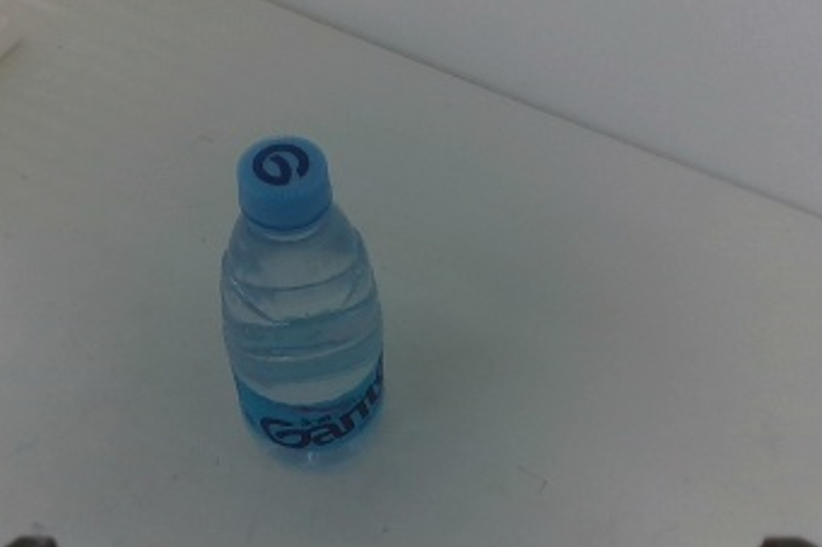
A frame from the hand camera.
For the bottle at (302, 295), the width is 6 cm.
